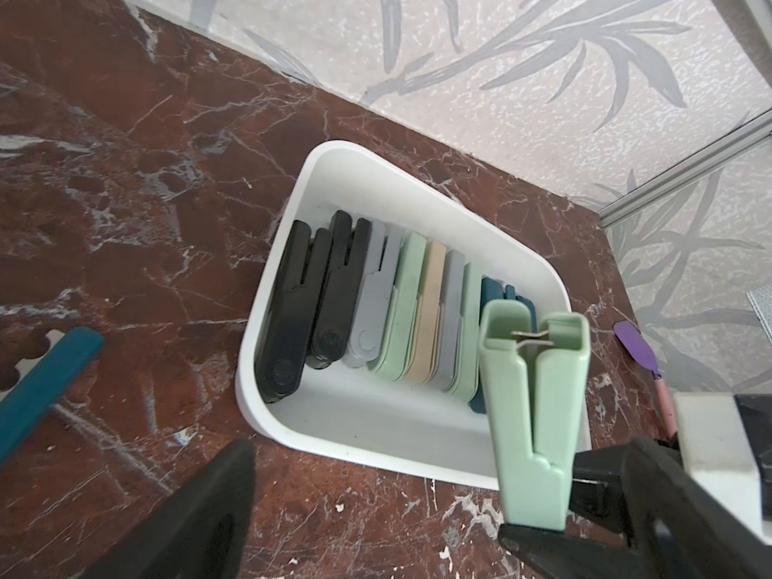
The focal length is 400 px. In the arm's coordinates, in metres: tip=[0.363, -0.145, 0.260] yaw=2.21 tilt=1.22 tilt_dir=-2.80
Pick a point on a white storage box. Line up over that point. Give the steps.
White storage box: at (359, 418)
Where the gripper would land: (192, 521)
Offset right in the image ≈ 0.105 m
Offset up in the image ≈ 0.071 m
Image right, in the arm's axes = (cos(yaw), sin(yaw)) = (cos(2.21), sin(2.21)) = (-0.597, 0.803)
Image up, in the arm's axes = (-sin(yaw), cos(yaw)) = (-0.803, -0.597)
Move = offset right × image right + offset up × image up = 0.105 × (-0.597, 0.803) + 0.071 × (-0.803, -0.597) = (-0.120, 0.042) m
Target = tip + move = (0.363, -0.145) + (-0.120, 0.042) = (0.243, -0.103) m
Distance to move = √((-0.120)² + 0.042²) = 0.127 m
Lined up to begin with (within 0.02 m)? 0.127 ≥ 0.02, so no
